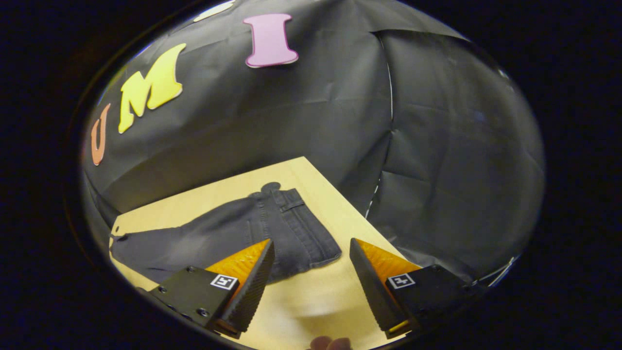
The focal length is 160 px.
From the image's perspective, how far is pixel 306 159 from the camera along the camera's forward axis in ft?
1.731

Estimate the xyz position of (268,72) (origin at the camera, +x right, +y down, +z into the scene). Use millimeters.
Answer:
(-130, -371, 356)

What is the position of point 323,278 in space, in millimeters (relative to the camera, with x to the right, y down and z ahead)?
(16, 143, 160)

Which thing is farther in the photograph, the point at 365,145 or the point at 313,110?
the point at 365,145

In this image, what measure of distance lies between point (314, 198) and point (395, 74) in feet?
2.078

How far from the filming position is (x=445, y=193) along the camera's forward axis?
19.35 inches

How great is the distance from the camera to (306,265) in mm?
171

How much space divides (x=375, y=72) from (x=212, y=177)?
0.759 m

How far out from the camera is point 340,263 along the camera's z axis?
0.584 feet

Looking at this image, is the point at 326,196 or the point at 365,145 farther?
the point at 365,145

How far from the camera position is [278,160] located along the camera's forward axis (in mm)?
541

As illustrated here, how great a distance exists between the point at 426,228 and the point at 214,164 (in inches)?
39.72

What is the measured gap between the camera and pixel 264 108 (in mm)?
422

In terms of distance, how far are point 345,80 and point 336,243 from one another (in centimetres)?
57.1

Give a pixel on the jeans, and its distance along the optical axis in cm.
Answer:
(218, 233), 23.7 cm

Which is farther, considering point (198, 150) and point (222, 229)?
point (198, 150)

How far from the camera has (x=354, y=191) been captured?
0.727 m

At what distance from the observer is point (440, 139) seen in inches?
16.91
